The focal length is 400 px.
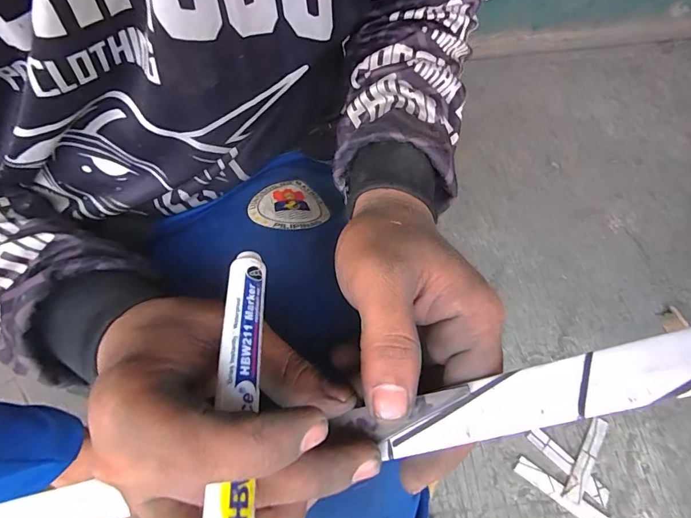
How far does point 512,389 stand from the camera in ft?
0.48

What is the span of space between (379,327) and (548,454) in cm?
59.0

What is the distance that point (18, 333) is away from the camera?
19.3 centimetres

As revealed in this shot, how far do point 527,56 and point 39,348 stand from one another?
41.22 inches

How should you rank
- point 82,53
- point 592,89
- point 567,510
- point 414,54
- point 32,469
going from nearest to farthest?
point 82,53 → point 414,54 → point 32,469 → point 567,510 → point 592,89

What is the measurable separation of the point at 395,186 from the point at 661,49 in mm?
1115

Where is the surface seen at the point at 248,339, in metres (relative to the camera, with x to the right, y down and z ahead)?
(-0.036, 0.030, 0.153)

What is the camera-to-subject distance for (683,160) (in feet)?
2.62

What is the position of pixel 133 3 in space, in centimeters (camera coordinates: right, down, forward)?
(-9.1, -11.0, 17.6)

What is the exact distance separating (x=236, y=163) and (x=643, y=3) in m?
1.05

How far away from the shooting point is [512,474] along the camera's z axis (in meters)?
0.58

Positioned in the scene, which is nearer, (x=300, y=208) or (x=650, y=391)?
(x=650, y=391)

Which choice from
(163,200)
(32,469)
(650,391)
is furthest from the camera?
(32,469)

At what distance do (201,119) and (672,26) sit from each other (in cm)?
117.1

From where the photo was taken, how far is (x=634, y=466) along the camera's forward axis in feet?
1.90

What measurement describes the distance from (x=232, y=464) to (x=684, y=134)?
1.07 meters

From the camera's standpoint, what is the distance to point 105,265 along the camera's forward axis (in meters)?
0.22

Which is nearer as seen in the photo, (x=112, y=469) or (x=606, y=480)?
(x=112, y=469)

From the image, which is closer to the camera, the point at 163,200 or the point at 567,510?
the point at 163,200

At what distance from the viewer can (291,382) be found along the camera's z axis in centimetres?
16.4

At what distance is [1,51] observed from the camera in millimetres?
184

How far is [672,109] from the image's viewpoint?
86.6 cm

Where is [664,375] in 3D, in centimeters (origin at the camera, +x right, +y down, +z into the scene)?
(10.4, 3.8, 12.8)
